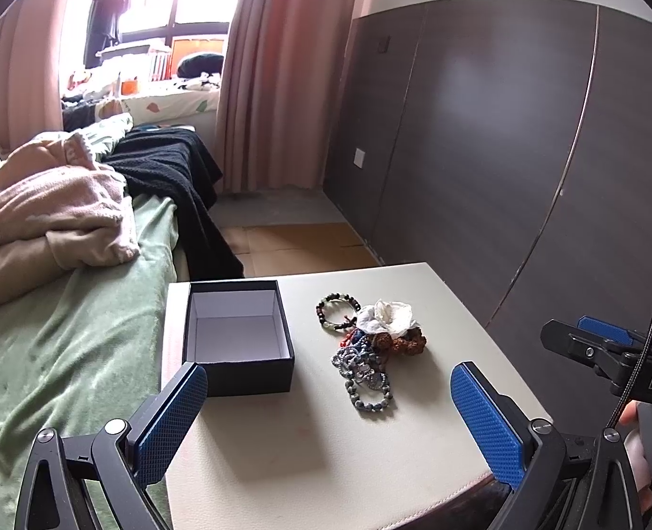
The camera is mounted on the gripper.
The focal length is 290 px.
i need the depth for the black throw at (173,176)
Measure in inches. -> 25.7 in
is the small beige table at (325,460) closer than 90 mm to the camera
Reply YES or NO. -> NO
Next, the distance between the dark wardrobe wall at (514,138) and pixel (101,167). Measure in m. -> 1.016 m
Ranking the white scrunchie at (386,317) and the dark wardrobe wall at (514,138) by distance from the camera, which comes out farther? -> The dark wardrobe wall
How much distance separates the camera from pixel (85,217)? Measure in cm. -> 35.3 cm
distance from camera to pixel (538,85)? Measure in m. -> 0.486 m
